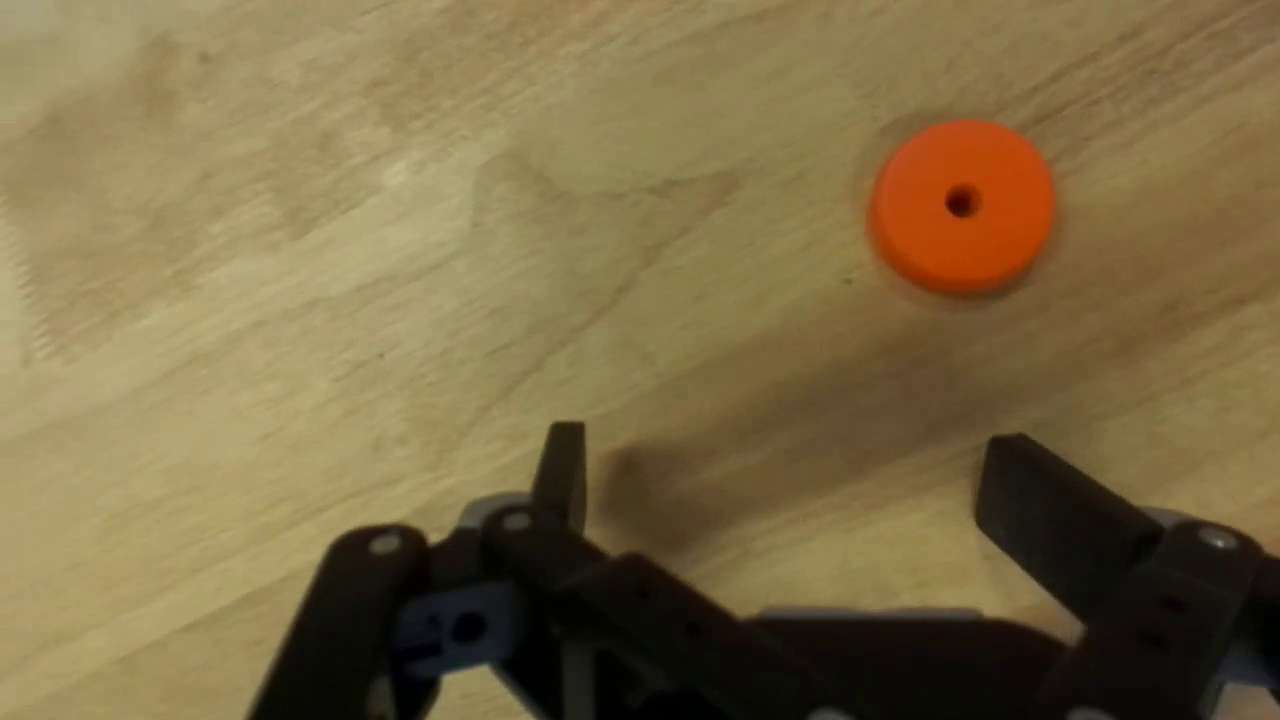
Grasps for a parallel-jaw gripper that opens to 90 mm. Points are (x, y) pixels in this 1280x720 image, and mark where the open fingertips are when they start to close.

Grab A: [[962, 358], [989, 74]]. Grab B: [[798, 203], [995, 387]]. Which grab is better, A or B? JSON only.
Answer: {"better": "A", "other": "slips"}

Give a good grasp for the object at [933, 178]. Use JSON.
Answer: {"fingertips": [[848, 140], [1070, 294]]}

